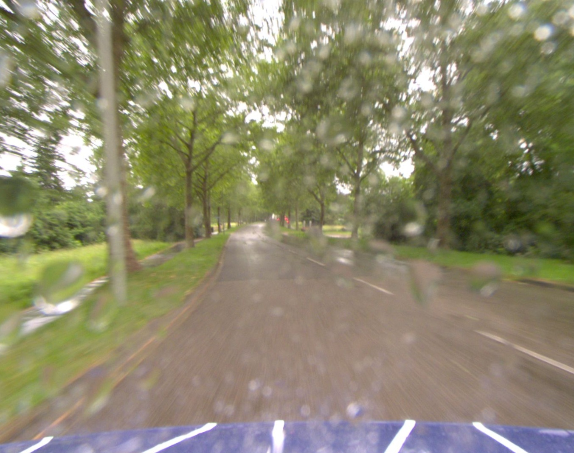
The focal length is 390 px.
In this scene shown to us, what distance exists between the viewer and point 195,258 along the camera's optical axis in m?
18.0

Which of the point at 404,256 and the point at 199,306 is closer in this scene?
the point at 199,306

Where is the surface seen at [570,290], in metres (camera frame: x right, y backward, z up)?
(5.97, -8.23, -1.34)

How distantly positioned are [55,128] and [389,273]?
9.38 m

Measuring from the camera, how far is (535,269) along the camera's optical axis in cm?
1000

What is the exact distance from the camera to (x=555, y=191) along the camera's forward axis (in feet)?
81.7

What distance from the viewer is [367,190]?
42.9 m

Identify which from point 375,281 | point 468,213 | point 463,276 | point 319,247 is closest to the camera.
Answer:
point 375,281

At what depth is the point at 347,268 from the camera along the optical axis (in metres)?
13.4

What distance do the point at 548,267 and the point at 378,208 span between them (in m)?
30.0

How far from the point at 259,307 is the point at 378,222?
124ft

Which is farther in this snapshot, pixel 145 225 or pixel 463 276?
pixel 145 225

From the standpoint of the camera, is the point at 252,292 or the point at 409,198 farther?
the point at 409,198

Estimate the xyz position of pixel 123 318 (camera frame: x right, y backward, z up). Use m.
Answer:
(-2.55, -5.97, -1.43)

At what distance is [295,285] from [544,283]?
581 cm

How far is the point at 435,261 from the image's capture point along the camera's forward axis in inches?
546

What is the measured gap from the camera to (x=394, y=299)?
8.06 metres

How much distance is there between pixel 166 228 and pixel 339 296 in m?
62.2

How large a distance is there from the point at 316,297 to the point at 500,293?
18.4ft

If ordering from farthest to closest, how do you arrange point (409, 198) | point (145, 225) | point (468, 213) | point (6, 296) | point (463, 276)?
point (145, 225), point (409, 198), point (468, 213), point (6, 296), point (463, 276)

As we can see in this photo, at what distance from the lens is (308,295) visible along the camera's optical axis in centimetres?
863

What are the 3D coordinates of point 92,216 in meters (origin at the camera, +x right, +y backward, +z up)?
(-22.93, -45.24, 1.13)

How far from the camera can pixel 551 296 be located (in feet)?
29.3
